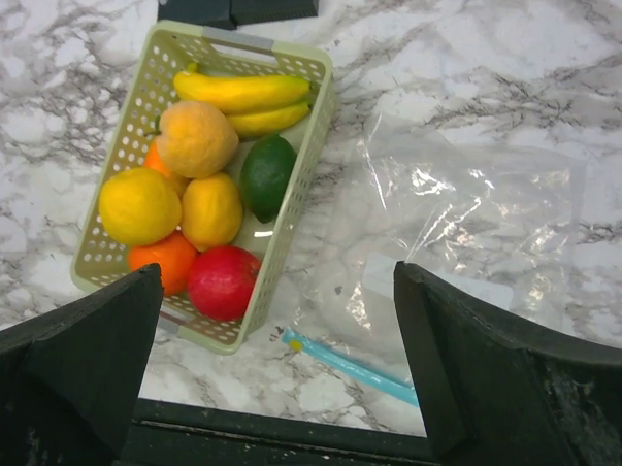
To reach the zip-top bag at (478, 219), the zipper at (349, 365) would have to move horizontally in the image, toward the right.
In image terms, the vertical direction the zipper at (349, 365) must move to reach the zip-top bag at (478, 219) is up.
